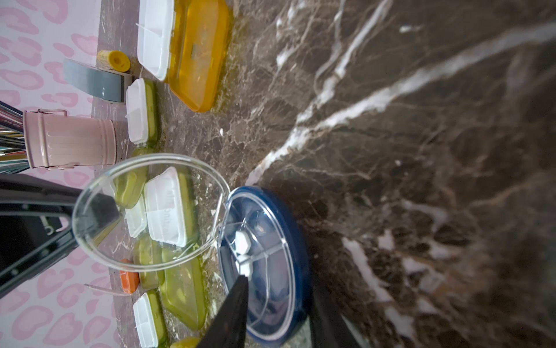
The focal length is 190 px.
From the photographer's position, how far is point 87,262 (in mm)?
644

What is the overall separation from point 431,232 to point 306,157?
5.5cm

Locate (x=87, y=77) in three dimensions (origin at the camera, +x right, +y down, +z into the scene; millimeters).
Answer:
(-247, -119, 256)

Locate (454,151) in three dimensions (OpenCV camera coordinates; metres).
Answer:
(0.057, -0.007, 0.061)

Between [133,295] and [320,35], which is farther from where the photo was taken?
[133,295]

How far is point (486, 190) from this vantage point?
0.057 m

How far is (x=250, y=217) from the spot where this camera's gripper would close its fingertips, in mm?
36

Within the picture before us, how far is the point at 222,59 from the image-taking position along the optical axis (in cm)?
13.2

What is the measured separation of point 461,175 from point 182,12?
20.7cm

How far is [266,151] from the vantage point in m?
0.116

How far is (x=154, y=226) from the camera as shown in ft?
0.675

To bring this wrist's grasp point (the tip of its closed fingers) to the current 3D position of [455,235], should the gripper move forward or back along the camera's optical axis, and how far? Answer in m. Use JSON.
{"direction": "back", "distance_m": 0.032}

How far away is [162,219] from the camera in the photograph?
0.622 ft

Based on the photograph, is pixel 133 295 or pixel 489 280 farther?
pixel 133 295

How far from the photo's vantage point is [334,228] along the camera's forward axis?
0.091 metres

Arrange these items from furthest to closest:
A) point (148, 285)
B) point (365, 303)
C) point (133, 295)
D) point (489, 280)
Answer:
1. point (133, 295)
2. point (148, 285)
3. point (365, 303)
4. point (489, 280)

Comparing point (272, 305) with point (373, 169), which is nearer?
point (373, 169)

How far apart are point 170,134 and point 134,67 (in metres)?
0.153

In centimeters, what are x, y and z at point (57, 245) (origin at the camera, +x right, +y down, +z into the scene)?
(-12.4, 3.8, 11.1)

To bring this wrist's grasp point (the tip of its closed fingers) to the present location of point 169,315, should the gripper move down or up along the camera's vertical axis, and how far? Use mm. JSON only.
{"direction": "down", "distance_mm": 122}

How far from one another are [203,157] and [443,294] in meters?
0.163

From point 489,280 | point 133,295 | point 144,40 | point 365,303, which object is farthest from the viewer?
point 133,295

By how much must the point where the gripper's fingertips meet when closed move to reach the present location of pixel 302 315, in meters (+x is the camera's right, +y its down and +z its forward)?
(0.011, 0.008, -0.009)

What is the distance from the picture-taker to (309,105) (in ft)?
0.309

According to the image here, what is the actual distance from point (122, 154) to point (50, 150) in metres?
0.103

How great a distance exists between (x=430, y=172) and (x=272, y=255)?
77 millimetres

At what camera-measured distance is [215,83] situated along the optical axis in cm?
13.6
